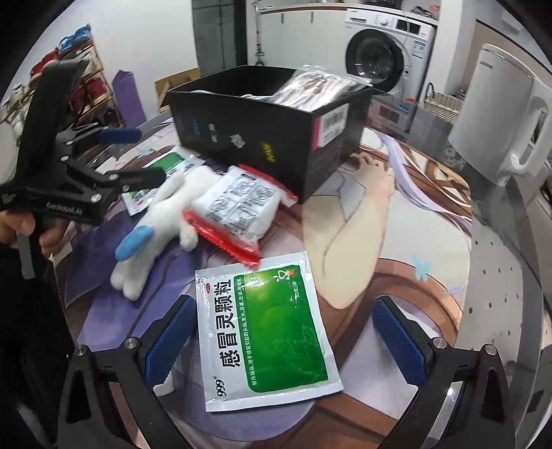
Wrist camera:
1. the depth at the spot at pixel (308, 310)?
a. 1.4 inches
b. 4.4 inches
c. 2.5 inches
b
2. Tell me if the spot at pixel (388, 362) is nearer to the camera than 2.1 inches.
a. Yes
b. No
b
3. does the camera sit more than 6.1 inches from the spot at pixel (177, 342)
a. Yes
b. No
b
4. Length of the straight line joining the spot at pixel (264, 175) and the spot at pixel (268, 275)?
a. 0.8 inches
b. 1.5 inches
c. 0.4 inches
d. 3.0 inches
d
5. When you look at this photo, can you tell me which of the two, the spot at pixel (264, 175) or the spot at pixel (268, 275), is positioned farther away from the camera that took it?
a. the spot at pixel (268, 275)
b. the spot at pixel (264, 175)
b
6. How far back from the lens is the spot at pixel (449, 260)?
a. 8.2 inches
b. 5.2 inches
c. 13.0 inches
b
